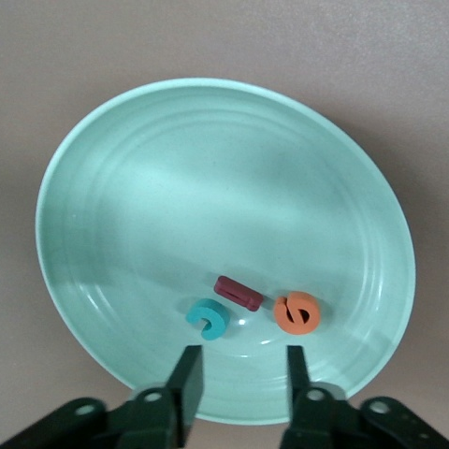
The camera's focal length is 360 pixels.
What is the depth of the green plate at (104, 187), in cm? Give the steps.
True span ≈ 19.3 cm
Opposite edges: (46, 173), (405, 327)
Span in pixels = √((405 − 46)² + (327 − 173)²) = 391 px
Depth = focal length × true span / span in pixels = 360 × 19.3 / 391 = 17.8 cm
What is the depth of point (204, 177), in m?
0.190
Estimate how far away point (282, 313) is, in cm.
20.3
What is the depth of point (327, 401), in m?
0.113
